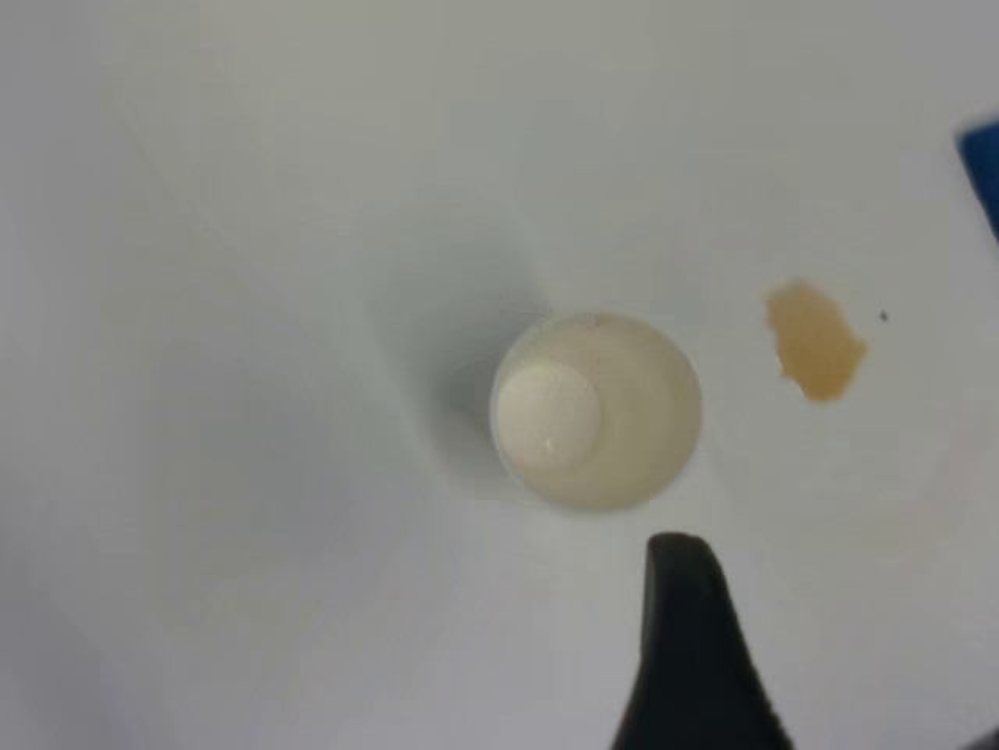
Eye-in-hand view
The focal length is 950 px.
Q1. Depth reading at the tea stain seen at (x=820, y=352)? I need it in centimetres. Return JSON.
A1. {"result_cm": 54.2}

Q2. What's the tea stain seen at (x=820, y=352)'s width? I need it in centimetres. Return JSON.
A2. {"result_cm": 4.6}

Q3. Guess the length of the tea stain seen at (x=820, y=352). I need it in centimetres. Return JSON.
A3. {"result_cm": 6.8}

